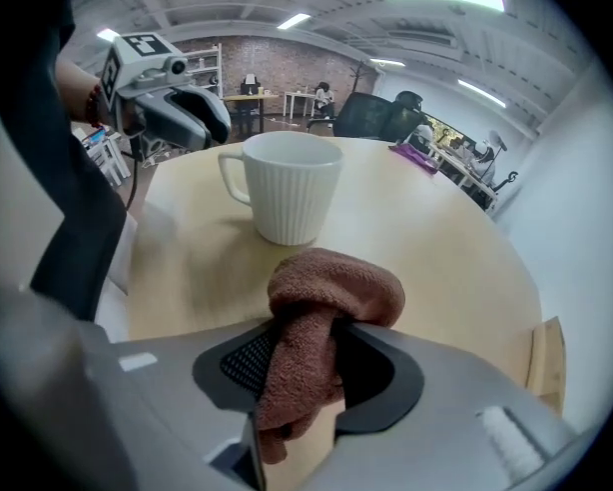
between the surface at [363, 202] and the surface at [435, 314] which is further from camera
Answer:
The surface at [363, 202].
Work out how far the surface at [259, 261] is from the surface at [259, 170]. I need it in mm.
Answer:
89 mm.
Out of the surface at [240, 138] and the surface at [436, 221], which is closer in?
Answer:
The surface at [436, 221].
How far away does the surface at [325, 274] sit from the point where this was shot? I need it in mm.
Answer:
104 mm.
